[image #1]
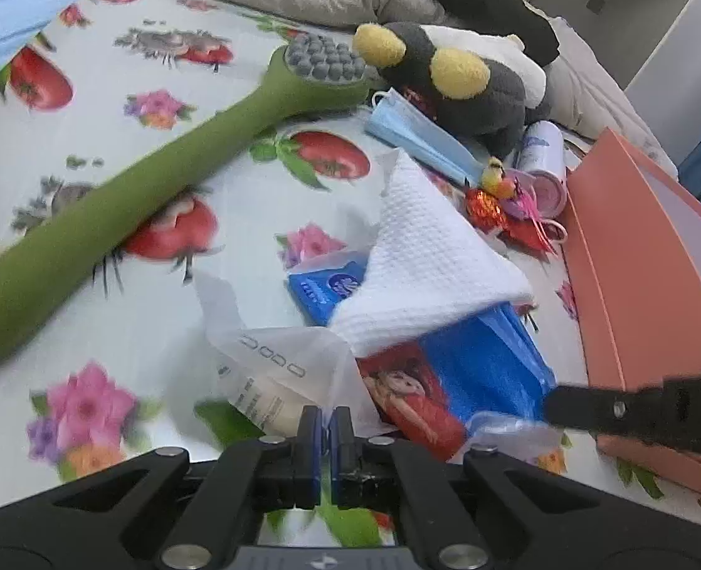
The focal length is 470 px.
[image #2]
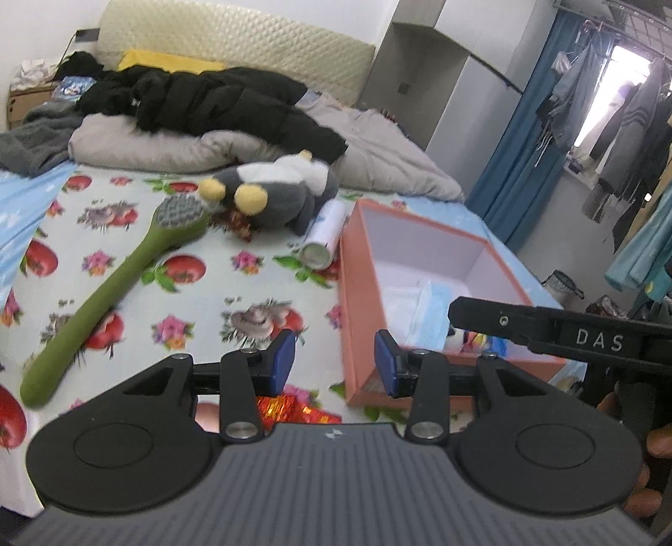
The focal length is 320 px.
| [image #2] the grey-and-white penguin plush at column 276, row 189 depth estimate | 52.6 centimeters |
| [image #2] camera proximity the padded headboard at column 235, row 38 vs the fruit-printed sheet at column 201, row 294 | the fruit-printed sheet |
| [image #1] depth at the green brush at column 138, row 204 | 23.8 centimeters |
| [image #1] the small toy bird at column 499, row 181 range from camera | 41.3 centimeters |
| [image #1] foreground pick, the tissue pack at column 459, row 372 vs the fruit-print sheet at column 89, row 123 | the tissue pack |
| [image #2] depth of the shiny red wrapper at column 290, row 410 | 31.5 centimeters |
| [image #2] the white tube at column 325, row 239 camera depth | 54.4 centimeters |
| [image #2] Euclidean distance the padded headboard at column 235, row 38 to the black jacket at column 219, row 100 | 127.7 centimeters |
